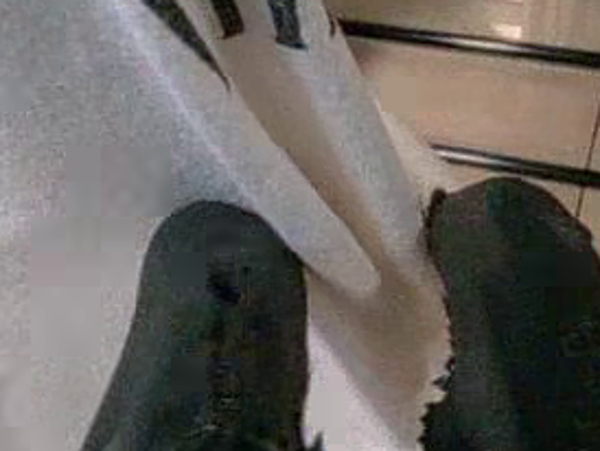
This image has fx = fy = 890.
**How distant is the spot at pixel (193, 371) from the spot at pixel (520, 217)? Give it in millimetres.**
33 mm.

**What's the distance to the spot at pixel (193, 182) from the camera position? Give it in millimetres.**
90 mm.

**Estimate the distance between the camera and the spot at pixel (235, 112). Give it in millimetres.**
78 mm.

